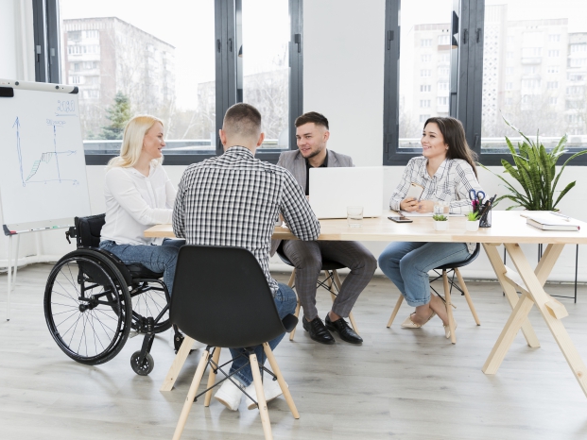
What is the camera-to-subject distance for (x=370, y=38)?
14.3ft

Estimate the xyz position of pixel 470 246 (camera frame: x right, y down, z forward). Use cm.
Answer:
(92, 14, 291)

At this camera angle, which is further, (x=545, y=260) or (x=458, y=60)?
(x=458, y=60)

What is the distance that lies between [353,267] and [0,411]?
1787 millimetres

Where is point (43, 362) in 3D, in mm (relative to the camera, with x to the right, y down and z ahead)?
(-1264, 718, 2849)

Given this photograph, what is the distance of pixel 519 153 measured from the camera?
425cm

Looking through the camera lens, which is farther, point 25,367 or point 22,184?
point 22,184

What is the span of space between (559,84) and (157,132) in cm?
317

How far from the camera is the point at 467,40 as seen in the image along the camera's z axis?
14.3 feet

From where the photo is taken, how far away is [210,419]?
7.35 ft

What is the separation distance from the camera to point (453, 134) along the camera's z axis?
10.8 feet

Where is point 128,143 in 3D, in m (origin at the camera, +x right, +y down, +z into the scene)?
(-0.85, -0.40, 2.90)

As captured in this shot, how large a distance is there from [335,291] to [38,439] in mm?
2328

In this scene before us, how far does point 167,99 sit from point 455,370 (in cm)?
342

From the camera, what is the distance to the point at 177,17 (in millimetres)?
4827

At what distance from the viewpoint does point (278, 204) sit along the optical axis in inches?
80.7

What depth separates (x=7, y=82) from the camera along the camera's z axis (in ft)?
12.2

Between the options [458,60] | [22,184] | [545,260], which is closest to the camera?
[545,260]

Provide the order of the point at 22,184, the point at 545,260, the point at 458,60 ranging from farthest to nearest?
1. the point at 458,60
2. the point at 22,184
3. the point at 545,260

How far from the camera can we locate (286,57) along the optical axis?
4.73 metres

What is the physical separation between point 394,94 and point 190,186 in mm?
2865

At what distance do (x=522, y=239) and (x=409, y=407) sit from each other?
2.76 feet

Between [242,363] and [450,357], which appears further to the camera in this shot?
[450,357]
